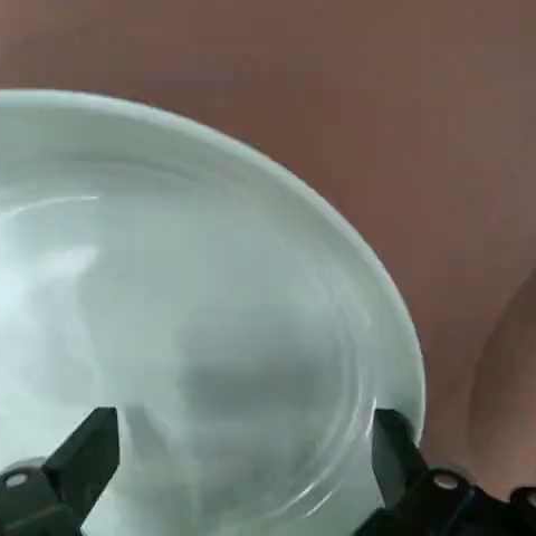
> Looking through the gripper camera, what's the vertical distance between the gripper's aim line and the green plate at (191, 256), in cm? No need to be exact.
up by 6 cm
> Would you need to slide right to line up with the green plate at (191, 256)? (yes/no)
no
